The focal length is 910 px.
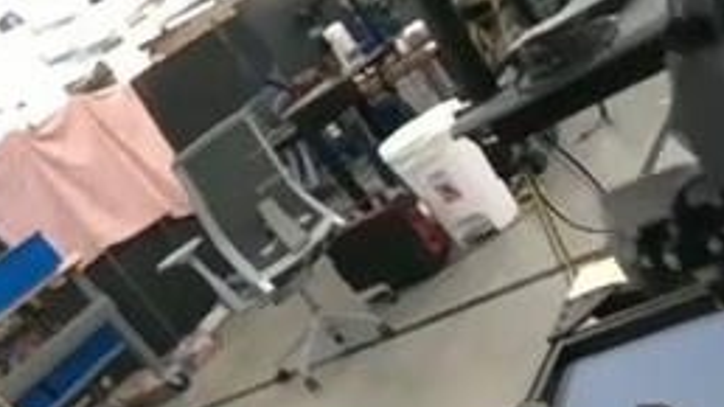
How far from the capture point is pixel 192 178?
379.0 cm

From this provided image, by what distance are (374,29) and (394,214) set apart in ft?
3.47

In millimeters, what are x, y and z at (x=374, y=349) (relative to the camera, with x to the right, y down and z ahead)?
(64, 630, 3921)

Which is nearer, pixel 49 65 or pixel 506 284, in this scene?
pixel 506 284

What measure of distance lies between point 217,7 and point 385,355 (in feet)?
7.58

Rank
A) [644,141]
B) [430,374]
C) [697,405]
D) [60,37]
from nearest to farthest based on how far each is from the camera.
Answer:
[697,405] < [430,374] < [644,141] < [60,37]

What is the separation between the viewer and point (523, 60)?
1.23 metres

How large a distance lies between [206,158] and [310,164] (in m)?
0.94

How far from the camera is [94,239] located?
17.857 ft

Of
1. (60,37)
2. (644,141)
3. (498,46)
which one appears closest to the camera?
(498,46)

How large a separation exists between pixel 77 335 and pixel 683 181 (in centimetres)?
504.6

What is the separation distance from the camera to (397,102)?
4.85 meters

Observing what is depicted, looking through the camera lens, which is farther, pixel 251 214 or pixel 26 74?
pixel 26 74

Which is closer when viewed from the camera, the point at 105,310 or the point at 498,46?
the point at 498,46

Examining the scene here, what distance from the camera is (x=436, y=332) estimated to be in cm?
365.6

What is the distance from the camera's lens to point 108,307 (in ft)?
17.16

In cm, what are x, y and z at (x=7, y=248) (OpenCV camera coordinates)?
(-190.1, 26.1, 531.5)

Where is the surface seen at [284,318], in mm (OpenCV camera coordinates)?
(-418, 658, 5257)

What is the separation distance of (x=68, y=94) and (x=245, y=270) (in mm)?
1959

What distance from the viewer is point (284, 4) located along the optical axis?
4712 millimetres

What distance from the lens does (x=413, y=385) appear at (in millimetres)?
3308

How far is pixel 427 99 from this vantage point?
4.87m

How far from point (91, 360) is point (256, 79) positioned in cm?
174.4
